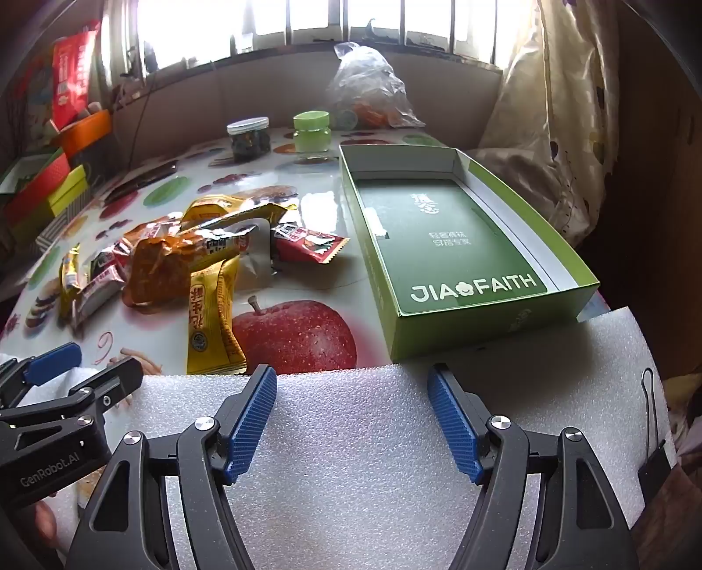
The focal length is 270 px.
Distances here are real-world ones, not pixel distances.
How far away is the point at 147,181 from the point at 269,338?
445mm

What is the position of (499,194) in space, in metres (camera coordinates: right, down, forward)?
(0.146, -0.101, 0.220)

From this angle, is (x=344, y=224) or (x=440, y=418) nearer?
(x=440, y=418)

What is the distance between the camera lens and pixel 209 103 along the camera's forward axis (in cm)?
47.9

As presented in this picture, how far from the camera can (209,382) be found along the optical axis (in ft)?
0.393

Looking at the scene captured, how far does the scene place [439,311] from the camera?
0.109 m

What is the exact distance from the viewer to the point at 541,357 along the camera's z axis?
126 mm

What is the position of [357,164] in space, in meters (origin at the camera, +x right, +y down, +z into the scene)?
(0.009, -0.154, 0.283)

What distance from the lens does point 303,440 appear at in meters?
0.103

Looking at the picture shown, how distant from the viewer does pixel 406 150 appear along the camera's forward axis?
28.0 centimetres

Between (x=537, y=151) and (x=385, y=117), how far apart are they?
0.396 meters

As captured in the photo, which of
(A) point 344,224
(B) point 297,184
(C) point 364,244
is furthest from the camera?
(B) point 297,184

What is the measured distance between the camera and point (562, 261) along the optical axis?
15.5 cm

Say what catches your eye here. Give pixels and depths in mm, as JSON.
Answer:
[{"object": "open green box", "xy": [465, 272], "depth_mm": 177}]

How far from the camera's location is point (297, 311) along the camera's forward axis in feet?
0.521

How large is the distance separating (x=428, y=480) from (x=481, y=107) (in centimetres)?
83.9

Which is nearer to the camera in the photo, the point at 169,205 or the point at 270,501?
the point at 270,501

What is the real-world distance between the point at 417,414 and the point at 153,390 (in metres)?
0.139
